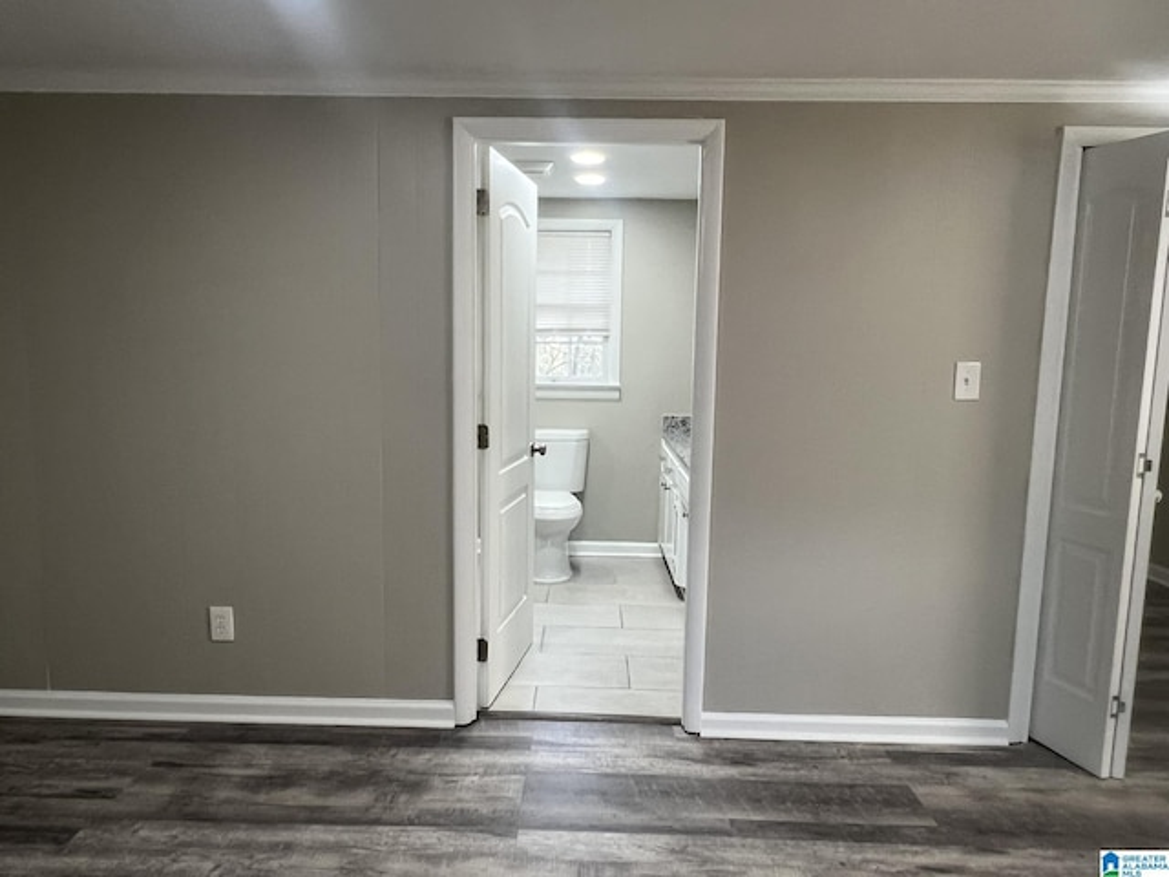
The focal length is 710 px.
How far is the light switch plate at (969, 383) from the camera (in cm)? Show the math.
Edges: (968, 361), (966, 402)
True span ≈ 13.6 cm
Apparent span = √((968 − 966)² + (402 − 361)²) = 41 px
Distance from the camera = focal length × true span ÷ apparent span = 710 × 13.6 ÷ 41 = 235.5 cm
